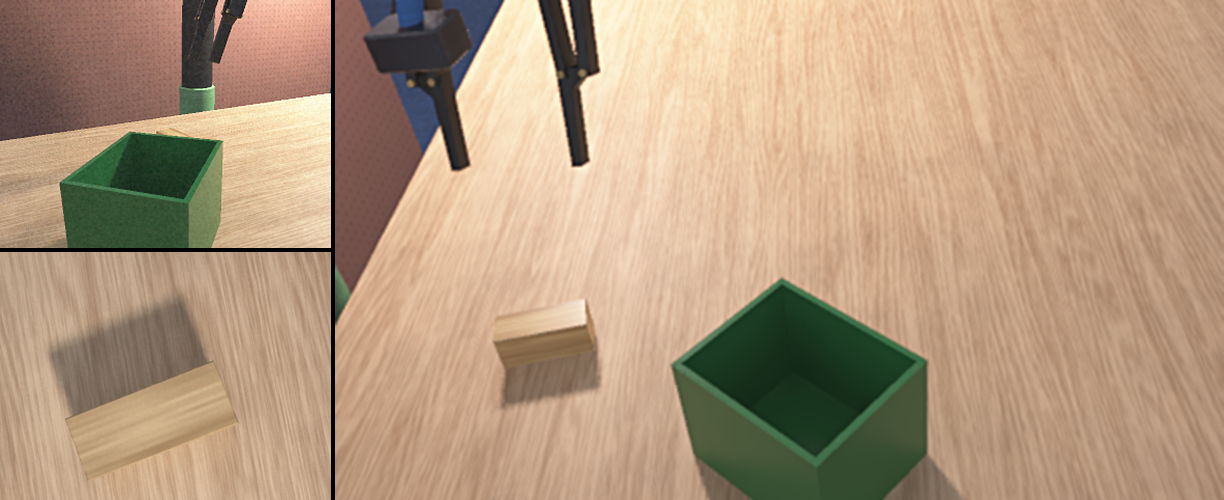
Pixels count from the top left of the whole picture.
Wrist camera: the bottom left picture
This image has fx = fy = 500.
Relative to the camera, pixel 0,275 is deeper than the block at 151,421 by 3.7 centimetres.
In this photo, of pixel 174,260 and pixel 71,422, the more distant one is pixel 174,260.
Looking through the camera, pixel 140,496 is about 21.9 centimetres away.
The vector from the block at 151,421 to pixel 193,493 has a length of 4.5 centimetres.
